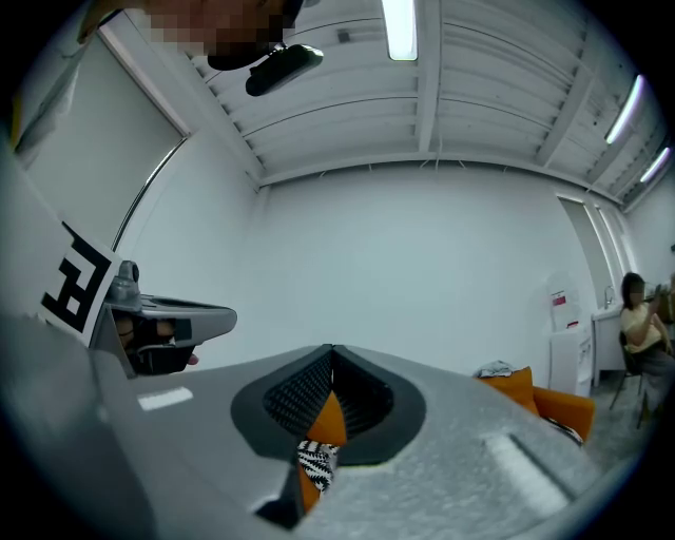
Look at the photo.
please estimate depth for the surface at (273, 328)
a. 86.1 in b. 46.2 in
b

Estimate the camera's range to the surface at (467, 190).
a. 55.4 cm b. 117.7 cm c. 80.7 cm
b

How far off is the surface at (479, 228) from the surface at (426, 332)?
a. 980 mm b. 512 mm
a

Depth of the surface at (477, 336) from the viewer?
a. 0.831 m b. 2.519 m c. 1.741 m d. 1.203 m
a

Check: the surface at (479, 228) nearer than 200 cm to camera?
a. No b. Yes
b

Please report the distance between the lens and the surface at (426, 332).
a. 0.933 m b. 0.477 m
a

